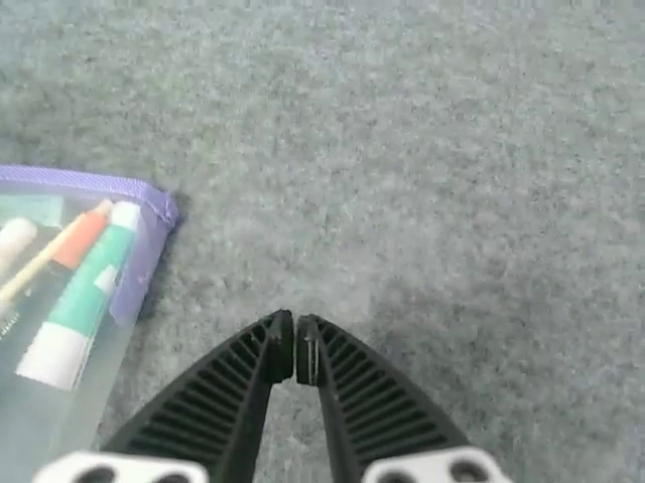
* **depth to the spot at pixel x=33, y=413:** 17.9 cm
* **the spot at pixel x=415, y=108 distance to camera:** 27.2 cm
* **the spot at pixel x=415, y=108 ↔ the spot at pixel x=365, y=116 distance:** 3.2 cm
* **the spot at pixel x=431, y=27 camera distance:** 30.5 cm
